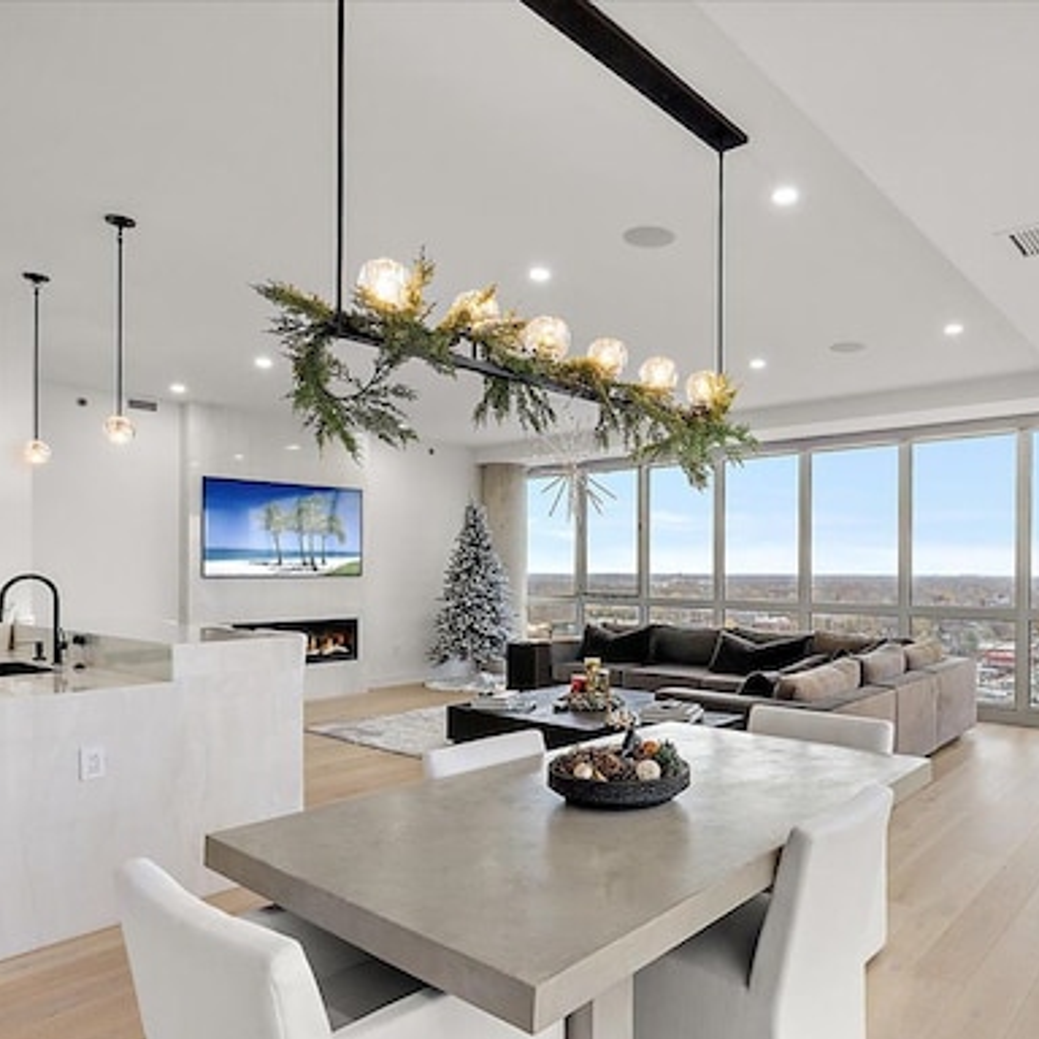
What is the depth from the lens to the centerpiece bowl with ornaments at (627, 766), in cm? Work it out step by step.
Edge pixels: (546, 771), (690, 771)
Real span across the line of sight ≈ 36.8 cm
Apparent span = 690 − 546 = 144 px
Focal length ≈ 840 px
Depth = focal length × real span / apparent span = 840 × 36.8 / 144 = 214.7 cm
